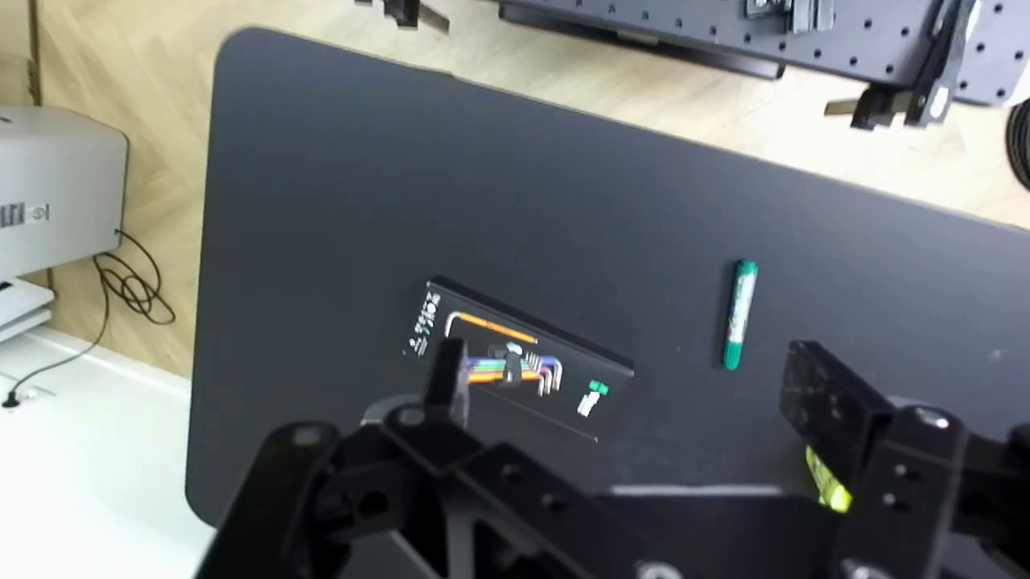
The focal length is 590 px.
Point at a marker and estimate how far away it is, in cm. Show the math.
Location: (745, 276)
Edge pixels: (733, 369), (747, 261)
Span in the image = sqrt((747 - 733)^2 + (369 - 261)^2) = 109 px
Real span: about 11.9 cm
Depth = focal length * real span / span in the image = 590 * 11.9 / 109 = 64.4 cm
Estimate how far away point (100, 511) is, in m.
1.415
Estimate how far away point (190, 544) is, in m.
1.407
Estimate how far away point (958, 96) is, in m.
0.498
